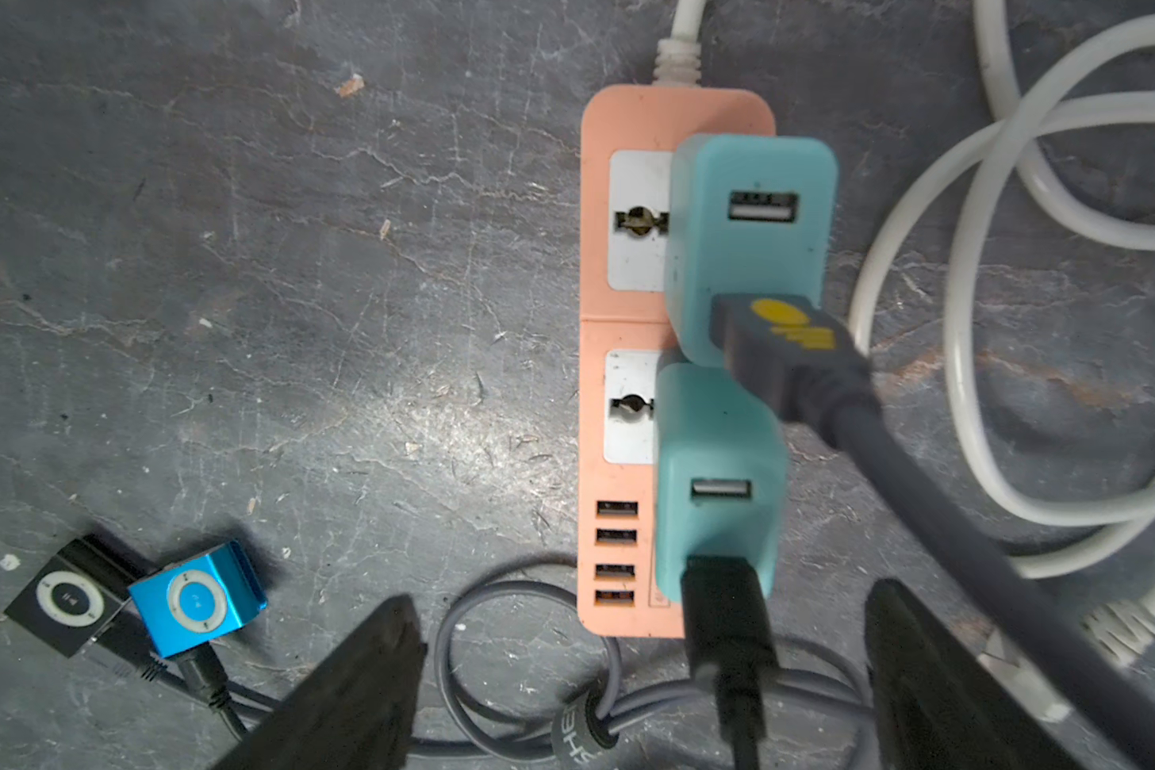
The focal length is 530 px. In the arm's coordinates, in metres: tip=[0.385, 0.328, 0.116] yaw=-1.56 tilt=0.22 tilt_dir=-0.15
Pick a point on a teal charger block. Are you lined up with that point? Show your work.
Teal charger block: at (721, 451)
Going straight down, the gripper lands at: (628, 461)
Offset right in the image ≈ 0.018 m
Offset up in the image ≈ 0.026 m
Image right, in the arm's axes = (cos(yaw), sin(yaw)) = (cos(-1.56), sin(-1.56)) = (0.011, -1.000)
Image up, in the arm's axes = (-sin(yaw), cos(yaw)) = (1.000, 0.011)
Move = offset right × image right + offset up × image up = 0.018 × (0.011, -1.000) + 0.026 × (1.000, 0.011) = (0.026, -0.018) m
Target = tip + move = (0.385, 0.328) + (0.026, -0.018) = (0.411, 0.310) m
Distance to move = √(0.026² + (-0.018)²) = 0.032 m
Lined up (within 0.02 m)? 0.032 ≥ 0.02, so no
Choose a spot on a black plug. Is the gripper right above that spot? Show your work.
Black plug: at (732, 656)
Going straight down, the gripper lands at: (628, 461)
Offset right in the image ≈ 0.017 m
Offset up in the image ≈ -0.001 m
Image right, in the arm's axes = (cos(yaw), sin(yaw)) = (cos(-1.56), sin(-1.56)) = (0.011, -1.000)
Image up, in the arm's axes = (-sin(yaw), cos(yaw)) = (1.000, 0.011)
Move = offset right × image right + offset up × image up = 0.017 × (0.011, -1.000) + (-0.001) × (1.000, 0.011) = (-0.001, -0.017) m
Target = tip + move = (0.385, 0.328) + (-0.001, -0.017) = (0.384, 0.311) m
Distance to move = √((-0.001)² + (-0.017)²) = 0.017 m
Lined up (within 0.02 m)? 0.017 < 0.02, so yes
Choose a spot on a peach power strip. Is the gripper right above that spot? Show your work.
Peach power strip: at (637, 120)
Going straight down, the gripper lands at: (628, 461)
Offset right in the image ≈ 0.002 m
Offset up in the image ≈ 0.089 m
Image right, in the arm's axes = (cos(yaw), sin(yaw)) = (cos(-1.56), sin(-1.56)) = (0.011, -1.000)
Image up, in the arm's axes = (-sin(yaw), cos(yaw)) = (1.000, 0.011)
Move = offset right × image right + offset up × image up = 0.002 × (0.011, -1.000) + 0.089 × (1.000, 0.011) = (0.089, -0.001) m
Target = tip + move = (0.385, 0.328) + (0.089, -0.001) = (0.474, 0.327) m
Distance to move = √(0.089² + (-0.001)²) = 0.089 m
Lined up (within 0.02 m)? 0.089 ≥ 0.02, so no
